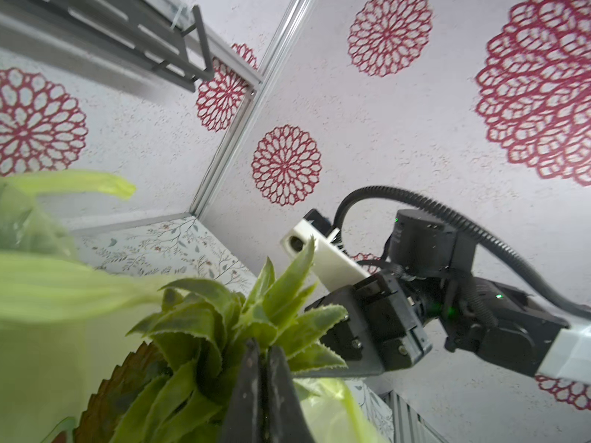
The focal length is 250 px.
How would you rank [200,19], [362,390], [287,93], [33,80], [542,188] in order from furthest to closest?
1. [287,93]
2. [362,390]
3. [542,188]
4. [200,19]
5. [33,80]

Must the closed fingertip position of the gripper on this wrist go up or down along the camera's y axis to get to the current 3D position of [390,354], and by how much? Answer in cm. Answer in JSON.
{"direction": "down", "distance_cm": 4.6}

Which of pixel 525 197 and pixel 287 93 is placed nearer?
pixel 525 197

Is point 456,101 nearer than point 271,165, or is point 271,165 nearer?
point 456,101

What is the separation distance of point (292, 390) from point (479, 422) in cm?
81.0

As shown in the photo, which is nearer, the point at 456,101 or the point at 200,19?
the point at 200,19

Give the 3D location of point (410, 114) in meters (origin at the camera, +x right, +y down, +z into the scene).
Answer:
(0.257, -0.228, 0.590)

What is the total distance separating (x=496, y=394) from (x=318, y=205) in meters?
0.570

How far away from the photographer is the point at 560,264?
0.550 metres

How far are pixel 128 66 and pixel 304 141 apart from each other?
0.416m

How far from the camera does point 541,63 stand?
0.513 metres

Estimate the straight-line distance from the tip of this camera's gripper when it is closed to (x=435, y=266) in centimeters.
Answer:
20.9

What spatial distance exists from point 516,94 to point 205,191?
2.473 ft

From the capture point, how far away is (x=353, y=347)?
0.200 meters

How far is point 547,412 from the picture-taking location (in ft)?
1.938

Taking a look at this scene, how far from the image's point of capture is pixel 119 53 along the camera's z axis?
0.897 feet

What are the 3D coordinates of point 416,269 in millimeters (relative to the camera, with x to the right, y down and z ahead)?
(115, 44, 252)

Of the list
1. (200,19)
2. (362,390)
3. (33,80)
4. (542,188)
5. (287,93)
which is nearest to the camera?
(33,80)

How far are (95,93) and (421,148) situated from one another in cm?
64.0

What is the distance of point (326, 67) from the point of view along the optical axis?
2.066 feet

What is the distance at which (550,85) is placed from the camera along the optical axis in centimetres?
51.4

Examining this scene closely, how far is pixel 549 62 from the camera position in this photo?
510 millimetres

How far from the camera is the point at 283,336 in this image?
100mm

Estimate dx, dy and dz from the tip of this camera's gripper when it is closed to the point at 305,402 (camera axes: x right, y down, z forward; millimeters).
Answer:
(20, 153, 205)

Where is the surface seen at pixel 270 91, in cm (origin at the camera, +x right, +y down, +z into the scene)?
(-7.1, -33.4, 67.4)

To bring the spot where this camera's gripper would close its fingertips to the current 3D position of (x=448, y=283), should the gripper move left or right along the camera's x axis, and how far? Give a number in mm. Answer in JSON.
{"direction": "right", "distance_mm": 156}

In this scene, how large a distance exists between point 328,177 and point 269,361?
1.999ft
